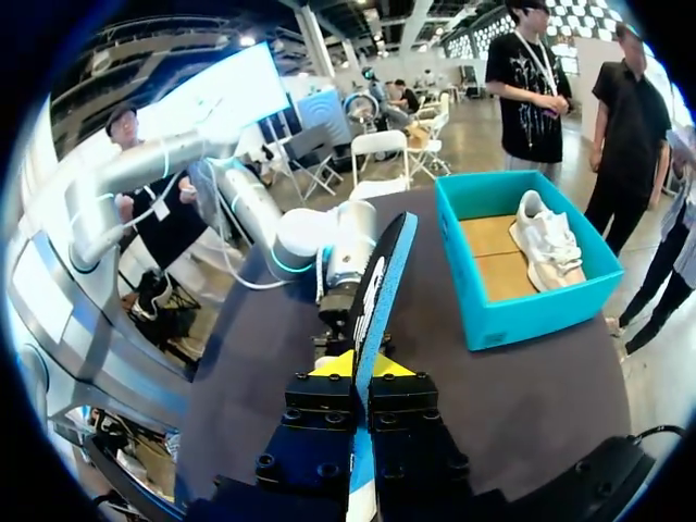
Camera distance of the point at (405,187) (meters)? 1.521 m
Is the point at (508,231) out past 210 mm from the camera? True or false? True
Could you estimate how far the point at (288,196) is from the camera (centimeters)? 312.8 cm
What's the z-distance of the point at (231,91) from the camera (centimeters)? 109.4 cm
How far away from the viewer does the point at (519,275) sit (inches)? 16.1 in
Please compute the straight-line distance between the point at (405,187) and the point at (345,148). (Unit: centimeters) 188.2 cm
